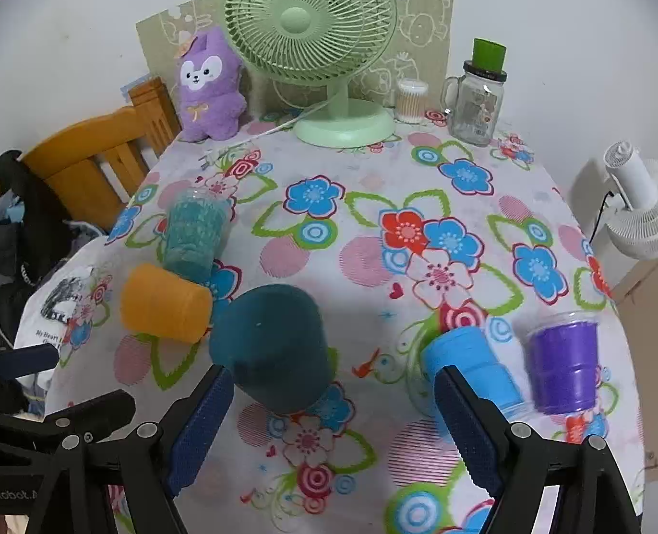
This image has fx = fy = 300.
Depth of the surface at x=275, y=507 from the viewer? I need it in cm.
16.8 cm
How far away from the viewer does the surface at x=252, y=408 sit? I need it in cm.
21.9 cm
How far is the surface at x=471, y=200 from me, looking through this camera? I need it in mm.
350 mm
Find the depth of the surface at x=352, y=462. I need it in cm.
18.9 cm
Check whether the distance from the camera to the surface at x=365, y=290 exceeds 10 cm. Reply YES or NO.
YES
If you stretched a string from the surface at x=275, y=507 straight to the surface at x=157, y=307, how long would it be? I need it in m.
0.191 m
